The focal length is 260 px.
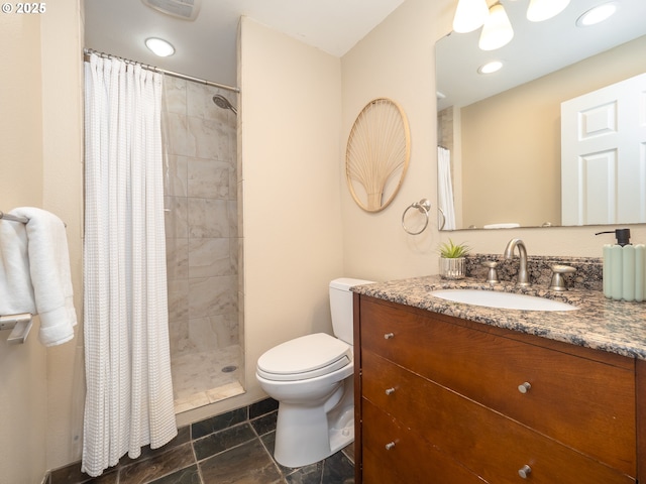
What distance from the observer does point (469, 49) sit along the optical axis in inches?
48.7

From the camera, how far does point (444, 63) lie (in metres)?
1.31

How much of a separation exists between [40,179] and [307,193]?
4.25 feet

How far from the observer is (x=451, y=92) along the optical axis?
1.29 m

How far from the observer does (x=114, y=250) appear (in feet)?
4.06

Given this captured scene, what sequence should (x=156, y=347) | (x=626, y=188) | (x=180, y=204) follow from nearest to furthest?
(x=626, y=188) → (x=156, y=347) → (x=180, y=204)

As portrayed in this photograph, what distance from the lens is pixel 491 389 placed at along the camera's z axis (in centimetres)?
64

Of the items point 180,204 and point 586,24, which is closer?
point 586,24

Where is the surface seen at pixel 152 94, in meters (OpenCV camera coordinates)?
(-0.91, -0.79, 1.41)

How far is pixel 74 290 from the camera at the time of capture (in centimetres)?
117

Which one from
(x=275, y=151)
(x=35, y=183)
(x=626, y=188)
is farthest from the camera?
(x=275, y=151)

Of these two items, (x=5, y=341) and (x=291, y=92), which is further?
(x=291, y=92)

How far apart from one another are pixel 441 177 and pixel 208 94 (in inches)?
83.6

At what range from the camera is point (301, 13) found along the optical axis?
5.16 ft

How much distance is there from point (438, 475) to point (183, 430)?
1292mm

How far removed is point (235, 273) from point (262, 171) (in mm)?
1172

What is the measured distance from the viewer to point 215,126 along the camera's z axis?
2.37 metres

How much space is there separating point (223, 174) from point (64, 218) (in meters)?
1.35

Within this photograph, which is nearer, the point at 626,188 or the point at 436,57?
the point at 626,188

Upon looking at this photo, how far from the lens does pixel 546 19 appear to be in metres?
1.00

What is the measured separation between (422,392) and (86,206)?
5.14 feet

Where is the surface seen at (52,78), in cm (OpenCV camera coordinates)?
(-118, -72, 115)

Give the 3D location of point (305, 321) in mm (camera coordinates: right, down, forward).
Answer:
(-120, 537, 1789)
